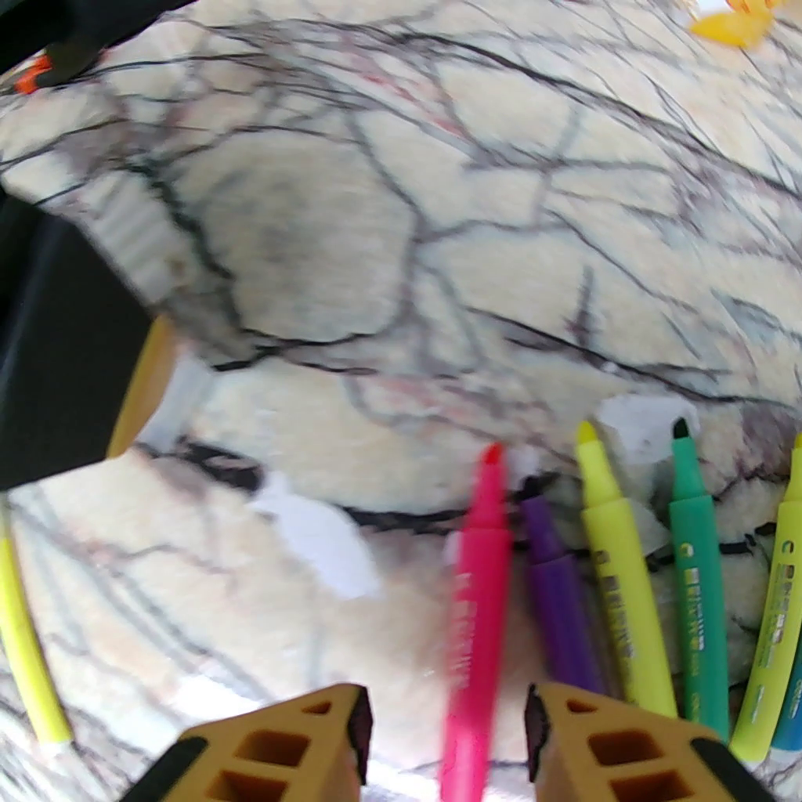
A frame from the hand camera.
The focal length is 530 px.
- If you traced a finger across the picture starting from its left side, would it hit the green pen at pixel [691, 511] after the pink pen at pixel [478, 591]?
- Yes.
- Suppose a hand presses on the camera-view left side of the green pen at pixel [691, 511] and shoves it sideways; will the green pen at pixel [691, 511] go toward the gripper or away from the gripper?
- Away from the gripper.
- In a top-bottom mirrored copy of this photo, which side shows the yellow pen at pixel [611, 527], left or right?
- Right.
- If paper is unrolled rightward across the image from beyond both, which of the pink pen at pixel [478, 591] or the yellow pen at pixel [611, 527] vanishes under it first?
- The pink pen.
